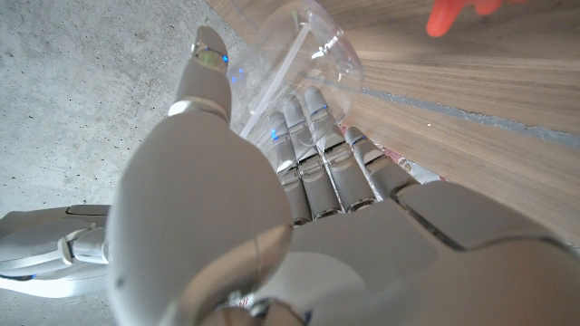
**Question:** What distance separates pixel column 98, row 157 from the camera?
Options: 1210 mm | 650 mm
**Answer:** 650 mm

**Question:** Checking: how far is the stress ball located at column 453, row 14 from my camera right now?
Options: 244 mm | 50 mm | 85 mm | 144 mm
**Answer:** 85 mm

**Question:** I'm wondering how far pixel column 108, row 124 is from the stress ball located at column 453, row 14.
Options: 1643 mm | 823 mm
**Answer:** 823 mm

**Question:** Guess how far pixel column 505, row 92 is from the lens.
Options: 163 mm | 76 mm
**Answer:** 163 mm

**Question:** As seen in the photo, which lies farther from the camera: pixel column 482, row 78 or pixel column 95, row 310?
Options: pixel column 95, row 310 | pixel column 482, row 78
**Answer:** pixel column 95, row 310

